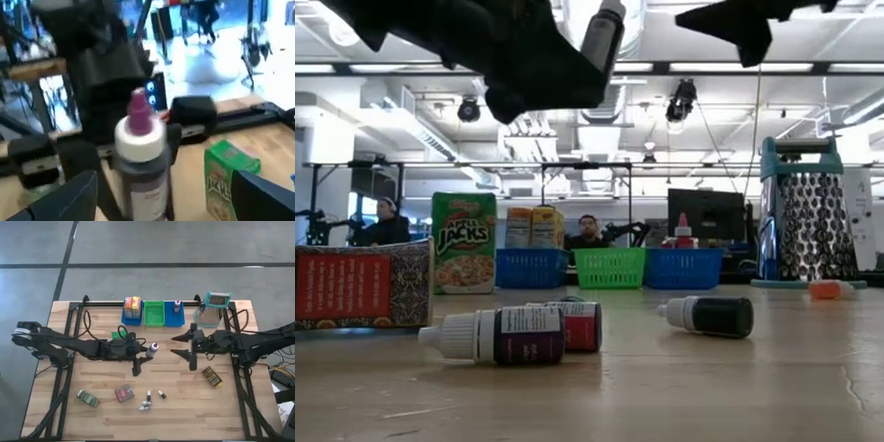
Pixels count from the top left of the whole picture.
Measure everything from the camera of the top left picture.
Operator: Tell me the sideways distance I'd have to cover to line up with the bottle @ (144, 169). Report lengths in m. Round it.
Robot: Left by 0.01 meters
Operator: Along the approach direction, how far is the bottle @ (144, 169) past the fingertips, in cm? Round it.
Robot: 5 centimeters
